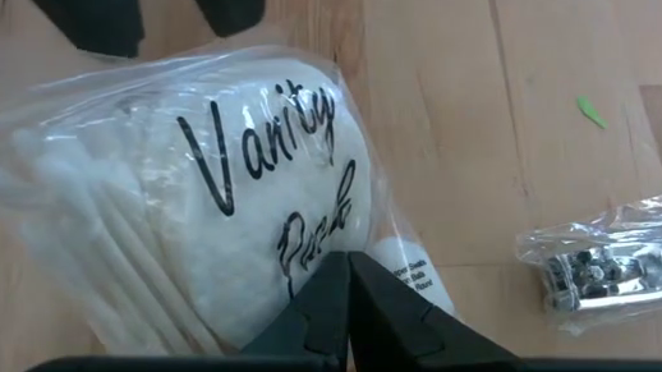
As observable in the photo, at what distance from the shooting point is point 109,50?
8.8cm

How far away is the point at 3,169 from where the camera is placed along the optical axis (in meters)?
0.11

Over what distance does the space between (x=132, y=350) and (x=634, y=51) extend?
0.563 ft

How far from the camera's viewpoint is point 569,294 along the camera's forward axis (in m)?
0.10

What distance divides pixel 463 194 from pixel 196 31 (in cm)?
9.5

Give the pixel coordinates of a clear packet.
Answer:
[197,198]

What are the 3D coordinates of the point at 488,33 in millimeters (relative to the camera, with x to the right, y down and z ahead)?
(50, -48, 134)

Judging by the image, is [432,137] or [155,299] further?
[432,137]

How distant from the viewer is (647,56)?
0.14 metres

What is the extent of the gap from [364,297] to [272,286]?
0.03 meters

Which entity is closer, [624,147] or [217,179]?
[217,179]

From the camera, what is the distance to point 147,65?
12.2cm

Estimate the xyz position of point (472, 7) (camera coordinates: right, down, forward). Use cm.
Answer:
(4.6, -5.8, 13.6)

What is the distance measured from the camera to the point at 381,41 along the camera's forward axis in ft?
0.43

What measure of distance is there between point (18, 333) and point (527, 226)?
136mm

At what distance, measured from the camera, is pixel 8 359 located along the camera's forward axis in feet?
0.32

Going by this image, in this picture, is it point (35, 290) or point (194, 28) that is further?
point (194, 28)

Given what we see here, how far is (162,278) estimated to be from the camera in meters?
0.10
